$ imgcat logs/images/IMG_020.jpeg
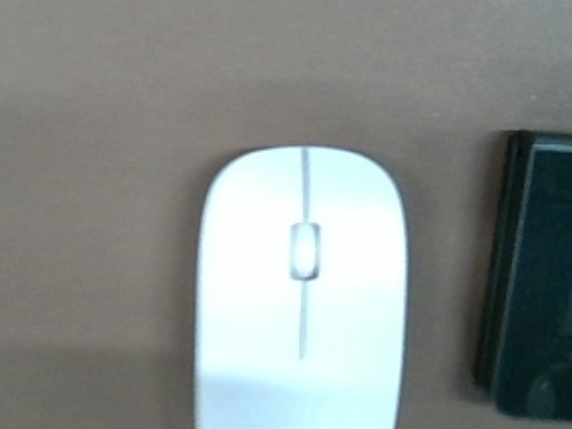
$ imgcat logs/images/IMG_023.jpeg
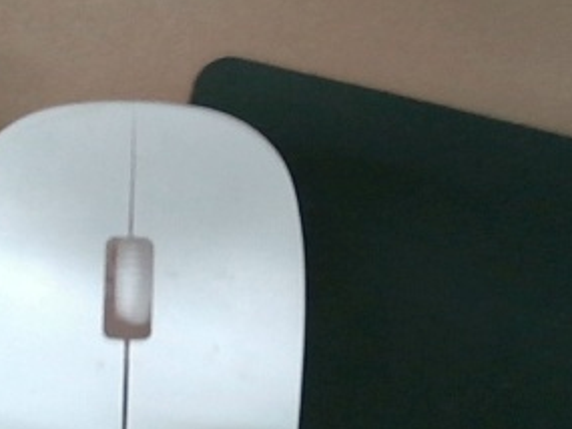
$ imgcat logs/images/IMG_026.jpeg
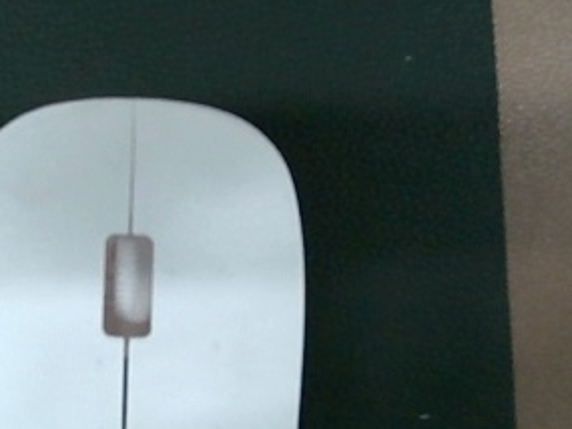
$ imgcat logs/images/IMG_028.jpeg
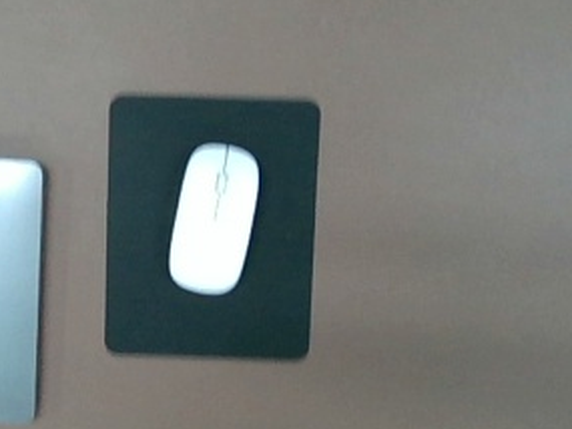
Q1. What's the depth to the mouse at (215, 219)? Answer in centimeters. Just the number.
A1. 59.4

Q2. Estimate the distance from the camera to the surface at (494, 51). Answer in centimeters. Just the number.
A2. 63.1

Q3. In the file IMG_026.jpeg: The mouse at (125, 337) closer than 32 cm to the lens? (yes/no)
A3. yes

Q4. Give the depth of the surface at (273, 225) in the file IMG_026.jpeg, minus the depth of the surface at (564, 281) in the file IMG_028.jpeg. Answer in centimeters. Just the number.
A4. -52.0

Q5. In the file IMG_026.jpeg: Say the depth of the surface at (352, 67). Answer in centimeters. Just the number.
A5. 16.0

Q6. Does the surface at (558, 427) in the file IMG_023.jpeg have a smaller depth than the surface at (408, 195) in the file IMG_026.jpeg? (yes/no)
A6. no

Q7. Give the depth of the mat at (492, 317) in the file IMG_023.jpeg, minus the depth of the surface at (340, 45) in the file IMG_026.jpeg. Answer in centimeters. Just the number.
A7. 8.6

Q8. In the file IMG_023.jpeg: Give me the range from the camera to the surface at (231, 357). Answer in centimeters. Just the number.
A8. 12.8

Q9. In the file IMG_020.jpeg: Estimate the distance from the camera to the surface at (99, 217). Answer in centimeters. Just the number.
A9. 22.7

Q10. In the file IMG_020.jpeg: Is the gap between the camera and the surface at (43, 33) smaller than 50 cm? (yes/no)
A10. yes

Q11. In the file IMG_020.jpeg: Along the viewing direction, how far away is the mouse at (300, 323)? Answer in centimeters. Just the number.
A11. 21.9

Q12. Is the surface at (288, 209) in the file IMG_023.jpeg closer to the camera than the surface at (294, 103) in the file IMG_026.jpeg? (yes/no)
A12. yes

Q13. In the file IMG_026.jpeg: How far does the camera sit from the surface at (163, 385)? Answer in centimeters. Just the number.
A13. 13.3

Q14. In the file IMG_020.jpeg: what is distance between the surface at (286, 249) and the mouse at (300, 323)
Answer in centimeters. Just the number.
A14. 2.2

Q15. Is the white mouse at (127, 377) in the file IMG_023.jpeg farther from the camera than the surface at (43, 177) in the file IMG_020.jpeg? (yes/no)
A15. no

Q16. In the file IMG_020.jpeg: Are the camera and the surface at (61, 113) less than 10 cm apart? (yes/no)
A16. no

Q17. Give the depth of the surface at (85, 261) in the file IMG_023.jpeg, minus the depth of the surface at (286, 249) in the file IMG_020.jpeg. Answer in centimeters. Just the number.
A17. -9.1

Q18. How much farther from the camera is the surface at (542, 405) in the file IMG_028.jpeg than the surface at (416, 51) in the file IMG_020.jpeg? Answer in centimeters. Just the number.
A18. 43.7

